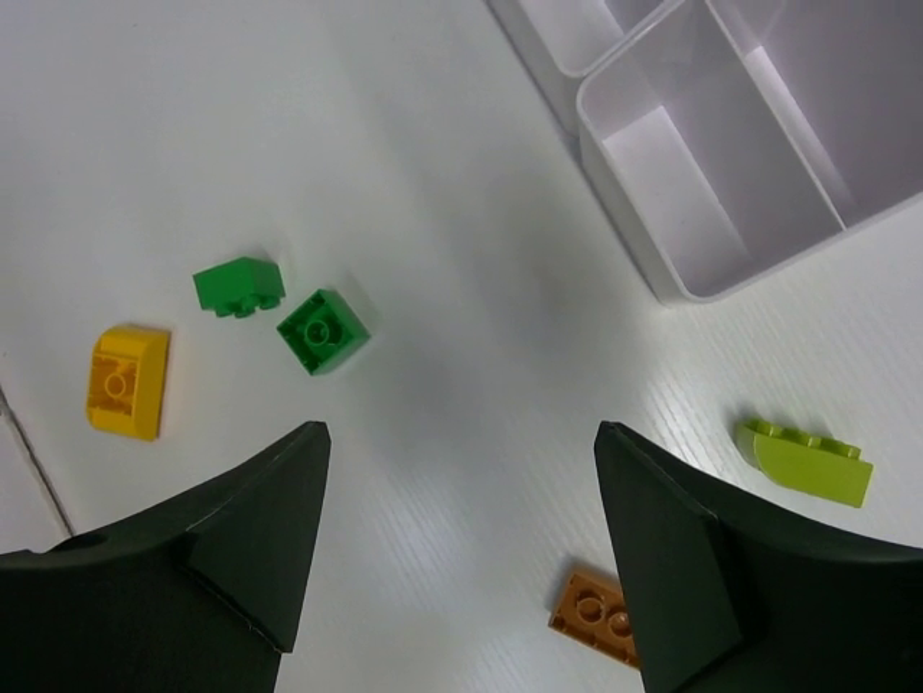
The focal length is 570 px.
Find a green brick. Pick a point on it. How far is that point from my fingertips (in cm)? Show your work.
Where the fingertips would meet: pixel (461, 436), depth ≈ 14.9 cm
Green brick: pixel (325, 332), depth ≈ 29.3 cm
Ahead = object depth - fingertip depth = 29.3 - 14.9 = 14.4 cm
Right of the fingertips ≈ -7.3 cm
Down from the fingertips ≈ -3.2 cm
Straight-line distance = sqrt(ahead^2 + right^2 + down^2) = sqrt(14.4^2 + (-7.3)^2 + (-3.2)^2) = 16.5 cm
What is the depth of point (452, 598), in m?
0.294
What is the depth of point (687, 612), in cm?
9.0
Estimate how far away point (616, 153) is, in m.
0.273
